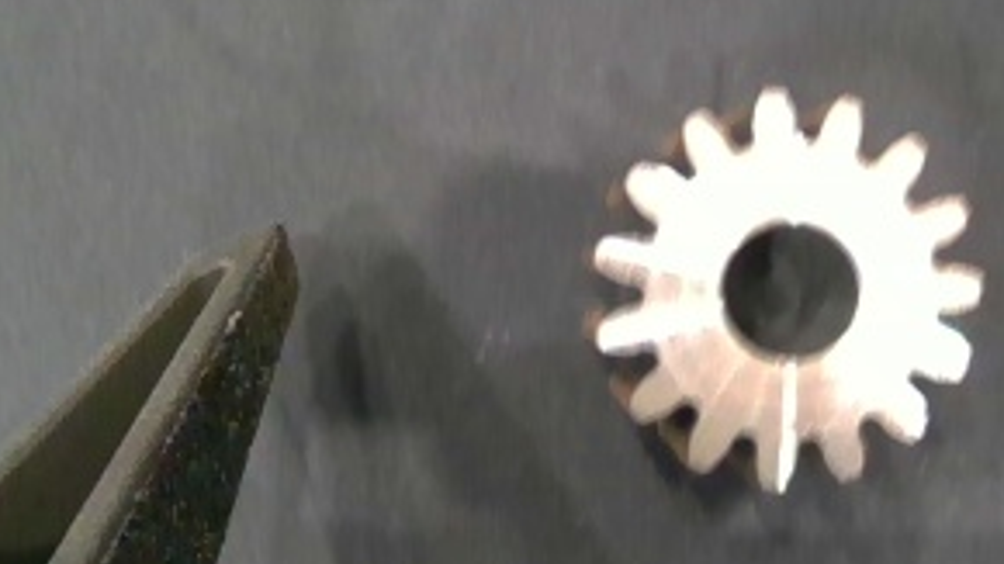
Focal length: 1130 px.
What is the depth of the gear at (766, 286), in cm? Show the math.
Physical span: about 3.9 cm
Endpoints: (597, 256), (941, 317)
Span in the image = sqrt((941 - 597)^2 + (317 - 256)^2) = 349 px
Depth = focal length * physical span / span in the image = 1130 * 3.9 / 349 = 12.6 cm
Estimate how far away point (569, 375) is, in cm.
14.4
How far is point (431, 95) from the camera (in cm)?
14.1
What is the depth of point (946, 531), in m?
0.15
